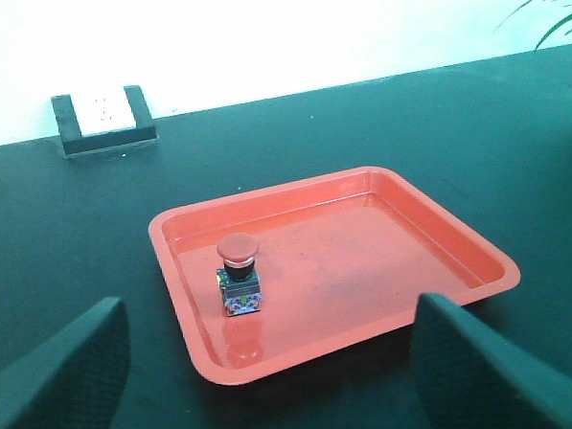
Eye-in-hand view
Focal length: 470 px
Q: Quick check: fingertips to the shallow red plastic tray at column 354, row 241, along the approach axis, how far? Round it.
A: 40 cm
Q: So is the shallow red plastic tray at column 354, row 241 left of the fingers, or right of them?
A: Right
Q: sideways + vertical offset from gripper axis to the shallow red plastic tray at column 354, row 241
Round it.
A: Right 10 cm, down 17 cm
